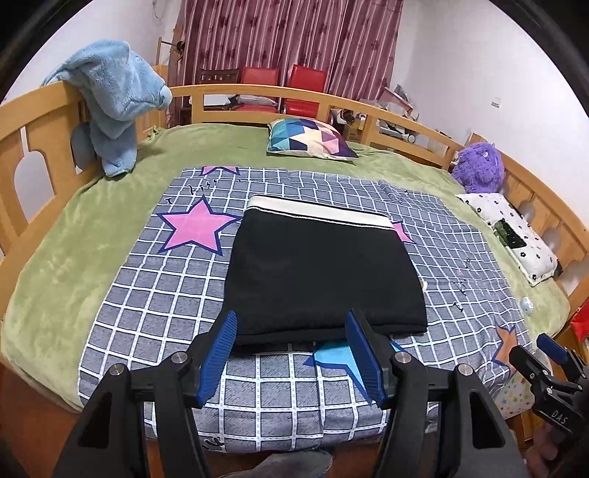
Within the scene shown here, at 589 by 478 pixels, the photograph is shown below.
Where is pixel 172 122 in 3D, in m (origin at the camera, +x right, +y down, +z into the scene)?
(-1.214, -1.360, 1.790)

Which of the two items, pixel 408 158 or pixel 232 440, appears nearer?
pixel 232 440

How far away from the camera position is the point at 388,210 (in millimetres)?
592

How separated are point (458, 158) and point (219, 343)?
5.479 feet

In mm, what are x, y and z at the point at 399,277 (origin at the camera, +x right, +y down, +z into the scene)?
(185, 38, 357)

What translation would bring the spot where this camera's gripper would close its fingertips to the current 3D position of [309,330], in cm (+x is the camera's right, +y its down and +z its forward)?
(2.2, 5.7, 13.8)

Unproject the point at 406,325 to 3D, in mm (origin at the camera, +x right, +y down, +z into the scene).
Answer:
(178, 108, 306)

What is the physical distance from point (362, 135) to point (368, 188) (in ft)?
2.035

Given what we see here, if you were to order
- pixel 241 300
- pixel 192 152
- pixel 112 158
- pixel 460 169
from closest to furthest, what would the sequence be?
1. pixel 241 300
2. pixel 112 158
3. pixel 192 152
4. pixel 460 169

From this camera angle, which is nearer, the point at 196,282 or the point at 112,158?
the point at 196,282

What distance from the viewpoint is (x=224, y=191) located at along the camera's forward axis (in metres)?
0.518

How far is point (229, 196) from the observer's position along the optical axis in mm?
508

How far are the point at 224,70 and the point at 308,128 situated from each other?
1731mm

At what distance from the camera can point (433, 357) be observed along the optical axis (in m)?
0.289

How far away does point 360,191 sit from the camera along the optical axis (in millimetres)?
665

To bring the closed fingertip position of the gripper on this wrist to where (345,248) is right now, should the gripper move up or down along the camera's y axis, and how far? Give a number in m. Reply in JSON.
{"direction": "up", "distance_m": 0.048}

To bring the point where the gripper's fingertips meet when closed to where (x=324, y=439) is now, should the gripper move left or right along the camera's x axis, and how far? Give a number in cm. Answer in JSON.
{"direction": "right", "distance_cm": 4.0}

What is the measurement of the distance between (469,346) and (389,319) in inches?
8.32

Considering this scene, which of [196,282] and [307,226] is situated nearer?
[196,282]

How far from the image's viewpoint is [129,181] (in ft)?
1.751

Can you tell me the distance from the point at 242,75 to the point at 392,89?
162.3cm

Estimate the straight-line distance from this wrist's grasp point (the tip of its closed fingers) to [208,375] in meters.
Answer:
0.067

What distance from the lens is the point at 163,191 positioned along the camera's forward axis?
0.517m

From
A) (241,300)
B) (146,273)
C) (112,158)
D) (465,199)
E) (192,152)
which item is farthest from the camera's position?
(465,199)

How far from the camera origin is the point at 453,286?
421 mm

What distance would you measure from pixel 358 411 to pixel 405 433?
0.780 ft

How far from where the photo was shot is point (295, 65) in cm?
164.7
